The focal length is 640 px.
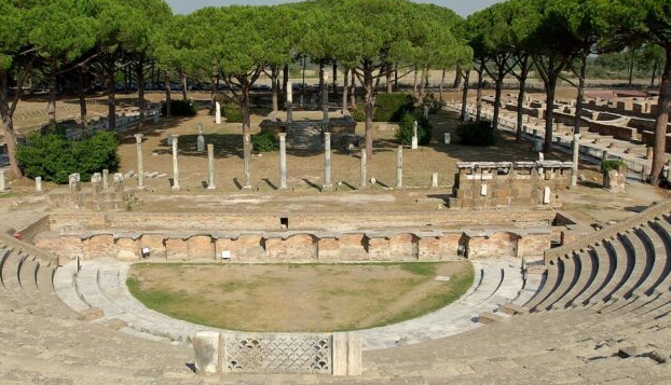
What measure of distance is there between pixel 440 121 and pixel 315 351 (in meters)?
44.2

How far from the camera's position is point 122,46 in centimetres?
3587

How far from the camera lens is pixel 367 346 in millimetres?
14097

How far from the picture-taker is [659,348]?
10043mm

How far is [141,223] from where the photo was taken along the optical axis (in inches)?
860

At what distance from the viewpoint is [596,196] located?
2604cm

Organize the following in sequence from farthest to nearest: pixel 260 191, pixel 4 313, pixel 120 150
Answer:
pixel 120 150
pixel 260 191
pixel 4 313

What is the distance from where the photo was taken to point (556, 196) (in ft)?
79.5

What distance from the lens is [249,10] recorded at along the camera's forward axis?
32.9 meters

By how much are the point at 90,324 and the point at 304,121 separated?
103 feet

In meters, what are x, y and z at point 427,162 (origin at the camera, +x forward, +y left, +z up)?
(34.34, -4.88, 1.61)

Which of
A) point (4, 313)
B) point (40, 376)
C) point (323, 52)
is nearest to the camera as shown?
point (40, 376)

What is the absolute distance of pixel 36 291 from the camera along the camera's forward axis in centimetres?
1641

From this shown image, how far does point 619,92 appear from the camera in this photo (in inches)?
2907

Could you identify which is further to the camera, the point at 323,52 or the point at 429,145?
the point at 429,145

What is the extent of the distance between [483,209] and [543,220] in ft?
6.67

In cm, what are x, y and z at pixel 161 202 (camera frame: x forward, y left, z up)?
(2457, 674, -37)

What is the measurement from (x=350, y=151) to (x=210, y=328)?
23.3m

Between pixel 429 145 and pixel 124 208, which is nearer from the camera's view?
pixel 124 208

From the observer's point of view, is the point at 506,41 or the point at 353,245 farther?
the point at 506,41

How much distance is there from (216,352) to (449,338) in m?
6.42

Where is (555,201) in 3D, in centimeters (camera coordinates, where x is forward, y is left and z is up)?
(2410, -809, -32)

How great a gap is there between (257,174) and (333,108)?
24851 mm
